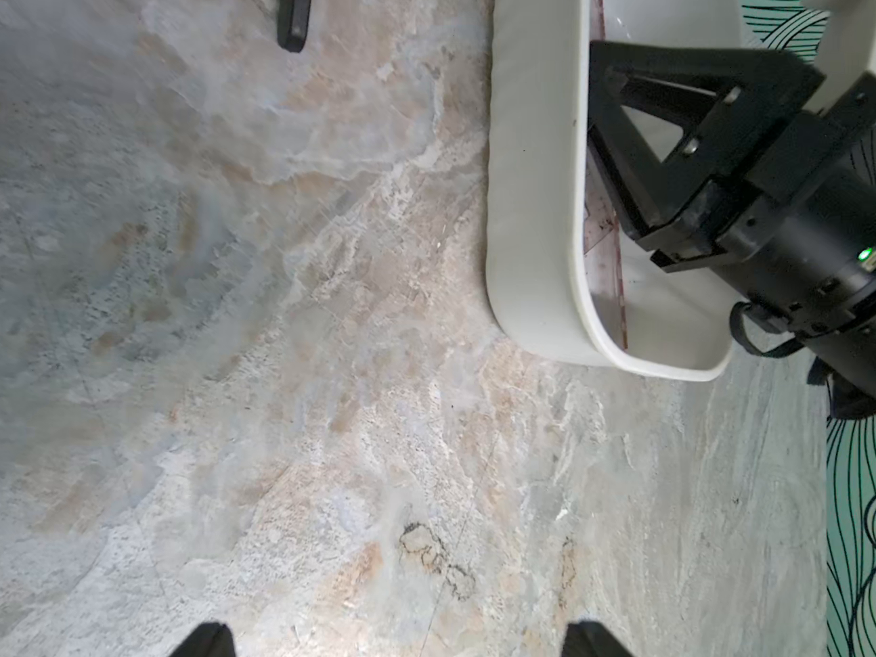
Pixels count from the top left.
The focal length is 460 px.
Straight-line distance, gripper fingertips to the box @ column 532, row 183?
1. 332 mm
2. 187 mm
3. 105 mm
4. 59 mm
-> 2
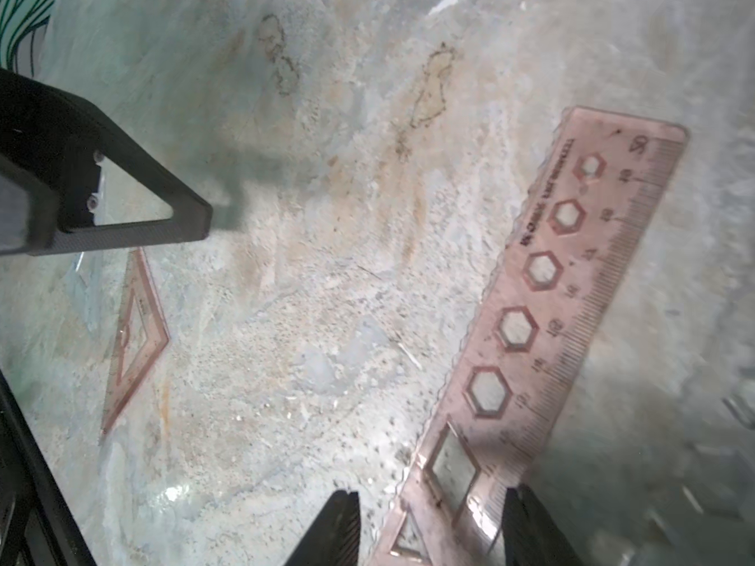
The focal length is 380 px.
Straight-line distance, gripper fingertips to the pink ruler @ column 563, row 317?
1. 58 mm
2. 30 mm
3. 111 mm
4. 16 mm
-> 1
